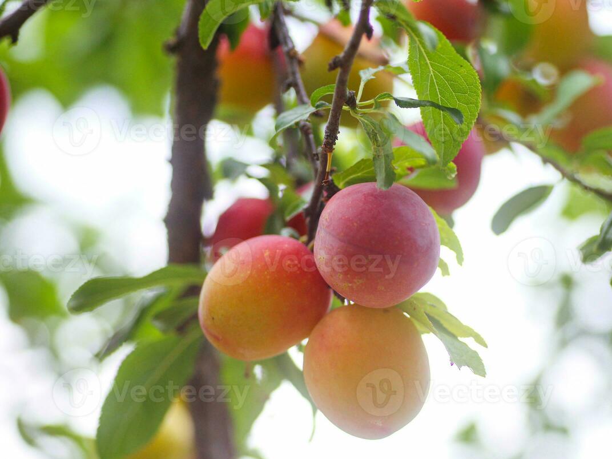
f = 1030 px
1. At what distance from the camera does the orange-yellow plum seen at (x=367, y=369) appear?
(a) 0.663 meters
(b) 0.303 meters
(c) 1.453 meters
(b)
2. Length of the green leaf seen at (x=441, y=84) (longest side)?
(a) 0.047 meters
(b) 0.083 meters
(c) 0.026 meters
(a)
3. Ignore everything else; how wide is the orange-yellow plum seen at (x=367, y=369)?
(a) 0.018 meters
(b) 0.037 meters
(c) 0.008 meters
(b)
4. How wide is the fruit cluster seen at (x=301, y=301), so I know how far to open the claw?
(a) 0.031 meters
(b) 0.067 meters
(c) 0.014 meters
(d) 0.145 meters
(b)
